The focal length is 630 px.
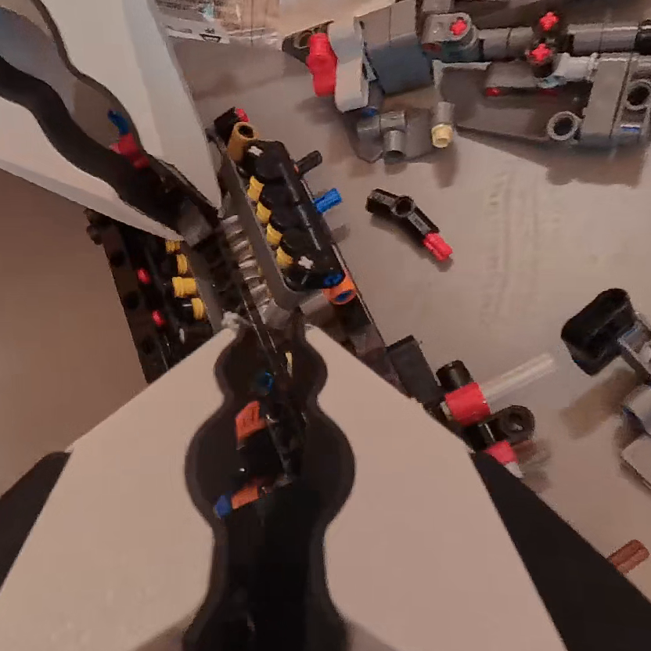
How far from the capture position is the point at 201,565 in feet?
0.237

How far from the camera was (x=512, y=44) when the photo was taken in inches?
7.67

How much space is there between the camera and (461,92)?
0.212 meters

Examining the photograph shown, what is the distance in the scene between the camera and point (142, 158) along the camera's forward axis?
0.178 m

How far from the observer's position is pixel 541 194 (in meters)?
0.194

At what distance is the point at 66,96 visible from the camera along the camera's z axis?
0.197 metres

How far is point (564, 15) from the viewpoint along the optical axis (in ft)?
0.687
